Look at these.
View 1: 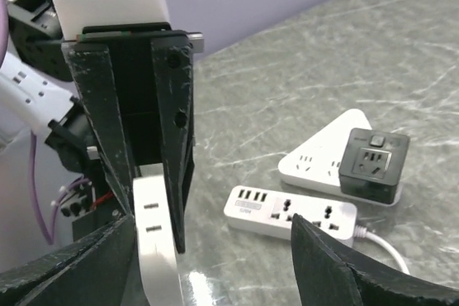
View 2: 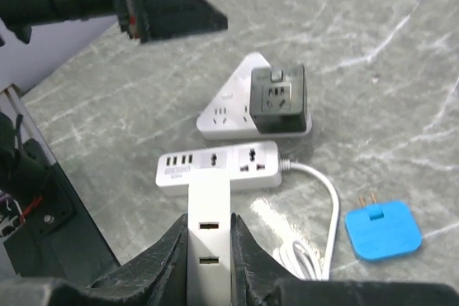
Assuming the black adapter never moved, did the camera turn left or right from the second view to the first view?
Left.
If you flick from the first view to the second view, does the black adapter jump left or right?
Left.
